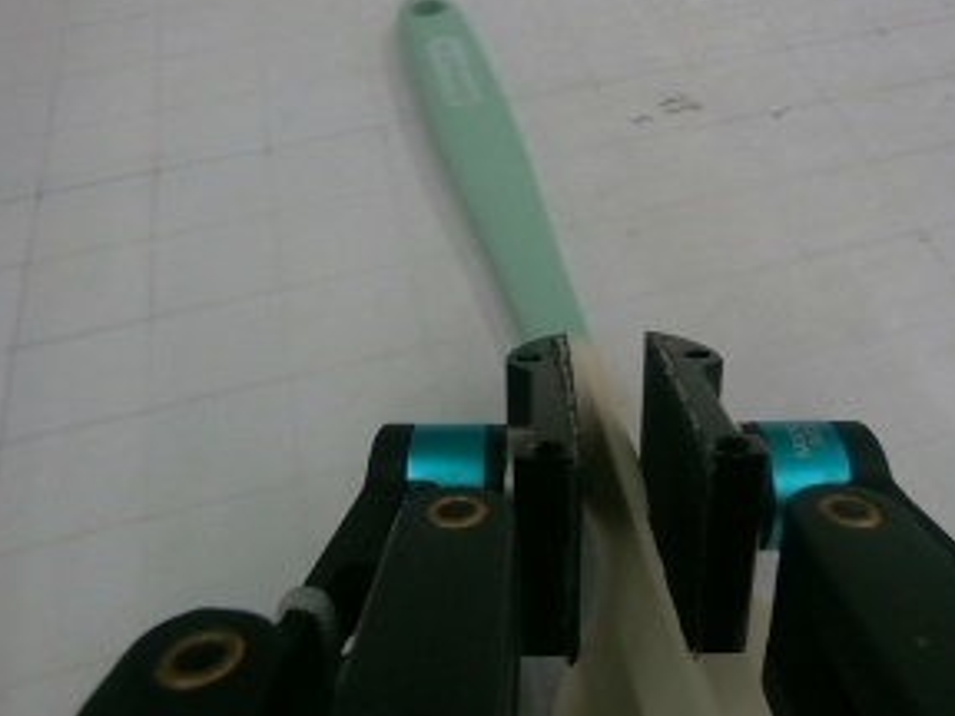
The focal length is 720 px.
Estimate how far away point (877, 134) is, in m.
0.151
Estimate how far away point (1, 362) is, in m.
0.127
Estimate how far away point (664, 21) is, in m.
0.174
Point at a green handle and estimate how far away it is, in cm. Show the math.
Pixel: (472, 127)
Opposite edges: (454, 184), (525, 156)
Size in pixels = √((525 − 454)² + (184 − 156)²) = 76 px
Physical size ≈ 1.6 cm
Depth = focal length × physical size / size in pixels = 720 × 1.6 / 76 = 15.2 cm
